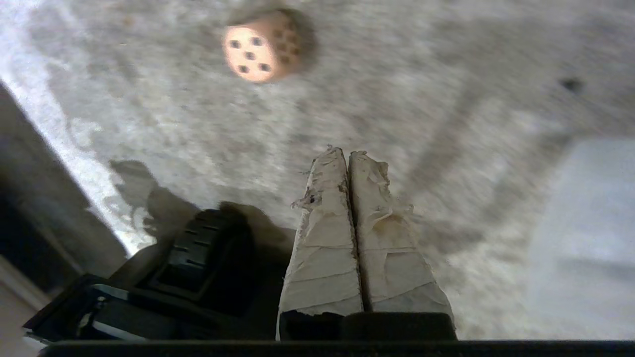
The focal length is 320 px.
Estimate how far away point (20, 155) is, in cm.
62.0
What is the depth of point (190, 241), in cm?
43.6
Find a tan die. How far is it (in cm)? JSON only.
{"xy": [258, 46], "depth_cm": 26.6}
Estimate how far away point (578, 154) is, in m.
0.282
